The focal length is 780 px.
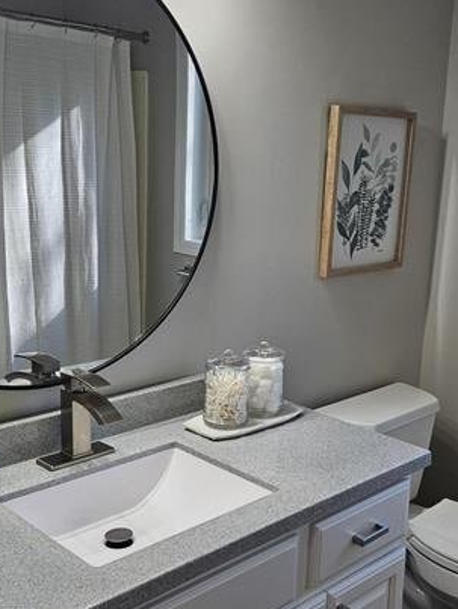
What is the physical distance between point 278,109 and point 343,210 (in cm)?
39

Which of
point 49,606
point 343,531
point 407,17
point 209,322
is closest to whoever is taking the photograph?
point 49,606

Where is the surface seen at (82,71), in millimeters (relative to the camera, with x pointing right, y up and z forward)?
(-301, 479, 1636)

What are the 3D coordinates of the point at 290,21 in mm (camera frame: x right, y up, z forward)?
(162, 734, 2036)

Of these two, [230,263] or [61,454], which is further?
[230,263]

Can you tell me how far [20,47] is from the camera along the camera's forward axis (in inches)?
60.5

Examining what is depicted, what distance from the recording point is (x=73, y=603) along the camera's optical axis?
1.14m

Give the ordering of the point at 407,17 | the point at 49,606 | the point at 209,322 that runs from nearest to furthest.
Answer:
the point at 49,606 < the point at 209,322 < the point at 407,17

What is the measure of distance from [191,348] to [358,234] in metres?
0.70

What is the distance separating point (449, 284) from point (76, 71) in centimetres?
155

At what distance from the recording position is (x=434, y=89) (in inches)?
101

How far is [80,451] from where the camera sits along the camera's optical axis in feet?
5.42

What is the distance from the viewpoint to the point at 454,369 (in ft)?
8.84

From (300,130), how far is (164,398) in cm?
82

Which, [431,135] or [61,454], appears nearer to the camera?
[61,454]

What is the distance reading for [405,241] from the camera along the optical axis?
8.43 feet

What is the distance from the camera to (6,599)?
115 cm

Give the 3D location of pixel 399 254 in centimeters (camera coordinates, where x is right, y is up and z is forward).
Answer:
(56, 16, 254)

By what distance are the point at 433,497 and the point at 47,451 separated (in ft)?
5.40

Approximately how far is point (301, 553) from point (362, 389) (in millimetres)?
1078

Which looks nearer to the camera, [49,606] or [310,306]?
[49,606]

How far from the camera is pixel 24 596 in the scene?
116 centimetres

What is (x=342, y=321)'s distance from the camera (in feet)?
7.88
